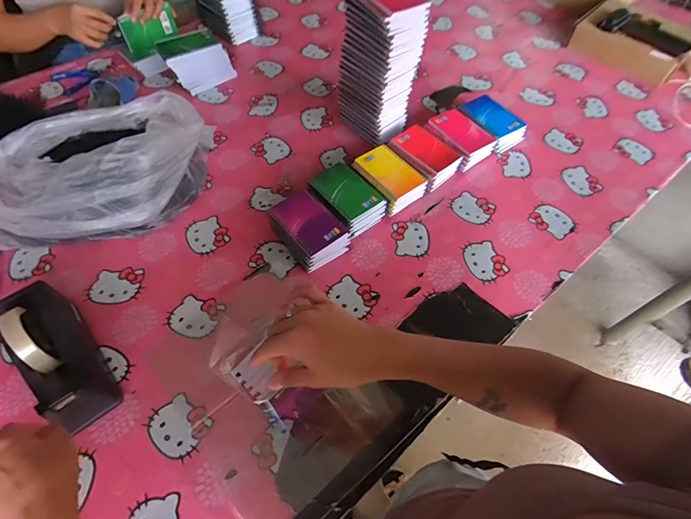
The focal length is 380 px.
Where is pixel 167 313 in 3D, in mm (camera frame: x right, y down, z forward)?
(-300, 90, 645)

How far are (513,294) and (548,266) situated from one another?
102 millimetres

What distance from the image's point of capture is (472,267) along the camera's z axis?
2.342ft

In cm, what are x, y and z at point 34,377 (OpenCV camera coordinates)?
(-41.3, 15.7, 50.8)

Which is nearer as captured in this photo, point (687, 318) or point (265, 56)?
point (265, 56)

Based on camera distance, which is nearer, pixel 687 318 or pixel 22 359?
pixel 22 359

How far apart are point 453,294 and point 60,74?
3.721 feet

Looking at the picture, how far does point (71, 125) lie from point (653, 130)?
138.5 cm

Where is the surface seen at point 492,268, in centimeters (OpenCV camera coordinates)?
(27.2, 1.7, 71.0)

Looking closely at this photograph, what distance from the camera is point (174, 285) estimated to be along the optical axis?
67.4 cm

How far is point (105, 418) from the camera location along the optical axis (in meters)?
0.554

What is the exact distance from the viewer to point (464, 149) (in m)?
0.821

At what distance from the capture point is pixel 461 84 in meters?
1.051

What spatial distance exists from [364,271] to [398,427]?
10.51 inches

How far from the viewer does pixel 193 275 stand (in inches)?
27.00

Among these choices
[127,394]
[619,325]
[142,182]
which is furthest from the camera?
[619,325]

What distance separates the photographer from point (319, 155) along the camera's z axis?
0.861m

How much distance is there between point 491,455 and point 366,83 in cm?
120.9

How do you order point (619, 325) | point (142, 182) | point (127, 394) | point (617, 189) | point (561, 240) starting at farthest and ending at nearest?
point (619, 325) > point (617, 189) > point (561, 240) > point (142, 182) > point (127, 394)

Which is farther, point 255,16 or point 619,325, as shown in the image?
point 619,325

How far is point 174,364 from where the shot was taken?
0.594 m

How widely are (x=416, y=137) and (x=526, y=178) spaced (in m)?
0.264

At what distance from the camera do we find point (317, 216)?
694 millimetres
